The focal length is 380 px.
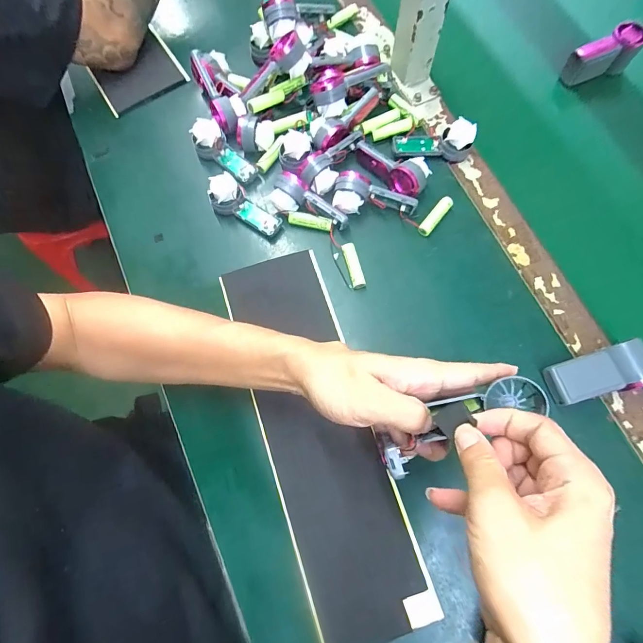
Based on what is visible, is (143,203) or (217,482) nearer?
(217,482)

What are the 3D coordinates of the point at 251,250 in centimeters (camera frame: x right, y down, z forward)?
(-7.9, -8.0, 43.0)

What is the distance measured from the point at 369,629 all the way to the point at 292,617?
69 millimetres

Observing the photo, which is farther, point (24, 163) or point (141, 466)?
point (24, 163)

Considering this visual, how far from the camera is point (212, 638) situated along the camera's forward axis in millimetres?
334

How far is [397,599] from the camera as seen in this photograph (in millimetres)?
333

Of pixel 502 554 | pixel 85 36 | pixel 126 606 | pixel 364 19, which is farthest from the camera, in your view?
pixel 364 19

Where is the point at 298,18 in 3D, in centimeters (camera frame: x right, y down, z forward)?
(-2.7, -36.4, 45.7)

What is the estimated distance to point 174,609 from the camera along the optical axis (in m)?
0.317

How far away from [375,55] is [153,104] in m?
0.294

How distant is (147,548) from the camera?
1.056ft

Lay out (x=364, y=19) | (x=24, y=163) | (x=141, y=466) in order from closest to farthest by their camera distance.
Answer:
(x=141, y=466)
(x=364, y=19)
(x=24, y=163)

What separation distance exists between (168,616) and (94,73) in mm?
630

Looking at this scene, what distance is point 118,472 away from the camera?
321mm

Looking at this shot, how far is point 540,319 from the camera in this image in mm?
404

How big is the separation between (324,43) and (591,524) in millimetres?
545

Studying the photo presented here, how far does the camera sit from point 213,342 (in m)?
0.315

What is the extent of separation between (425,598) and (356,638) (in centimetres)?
6.8

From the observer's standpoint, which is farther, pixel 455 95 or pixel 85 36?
pixel 455 95

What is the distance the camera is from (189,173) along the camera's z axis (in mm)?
467

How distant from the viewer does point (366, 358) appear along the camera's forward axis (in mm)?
274

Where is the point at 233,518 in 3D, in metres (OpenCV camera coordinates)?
(-0.083, 0.186, 0.359)

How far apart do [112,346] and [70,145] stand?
0.431 metres
